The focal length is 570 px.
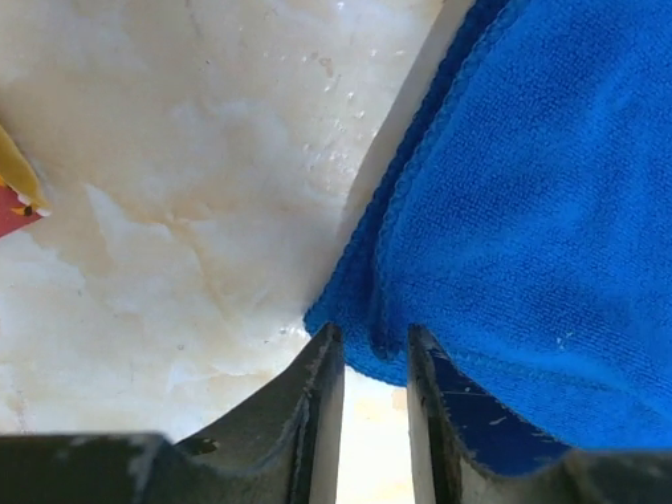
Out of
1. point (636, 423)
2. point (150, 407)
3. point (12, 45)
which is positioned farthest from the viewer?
point (636, 423)

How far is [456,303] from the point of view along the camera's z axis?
0.160 metres

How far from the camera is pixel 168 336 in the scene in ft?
0.490

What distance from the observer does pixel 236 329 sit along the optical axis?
0.153 m

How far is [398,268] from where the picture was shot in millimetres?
153

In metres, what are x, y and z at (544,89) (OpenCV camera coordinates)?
(0.052, -0.041, 0.141)

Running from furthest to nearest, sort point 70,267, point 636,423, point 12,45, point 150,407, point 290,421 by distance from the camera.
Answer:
point 636,423
point 150,407
point 70,267
point 12,45
point 290,421

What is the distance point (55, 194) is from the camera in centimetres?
12.8

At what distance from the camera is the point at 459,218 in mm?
151

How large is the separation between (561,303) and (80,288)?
131 mm

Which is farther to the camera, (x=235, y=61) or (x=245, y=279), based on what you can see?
(x=245, y=279)

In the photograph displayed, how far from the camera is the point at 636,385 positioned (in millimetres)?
192

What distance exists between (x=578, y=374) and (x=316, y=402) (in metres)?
0.126

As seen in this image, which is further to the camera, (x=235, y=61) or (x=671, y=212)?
(x=671, y=212)

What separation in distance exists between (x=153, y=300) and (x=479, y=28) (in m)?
0.102

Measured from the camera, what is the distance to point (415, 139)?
0.141 meters

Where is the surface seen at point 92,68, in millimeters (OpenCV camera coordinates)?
(-49, -37, 119)

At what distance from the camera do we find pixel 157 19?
0.118 meters

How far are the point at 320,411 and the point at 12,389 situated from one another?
0.315 feet

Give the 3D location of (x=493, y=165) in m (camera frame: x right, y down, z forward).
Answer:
(0.041, -0.023, 0.147)

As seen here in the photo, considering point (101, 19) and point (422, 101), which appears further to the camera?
point (422, 101)

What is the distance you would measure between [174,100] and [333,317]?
0.068m

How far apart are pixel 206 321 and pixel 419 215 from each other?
6.2cm
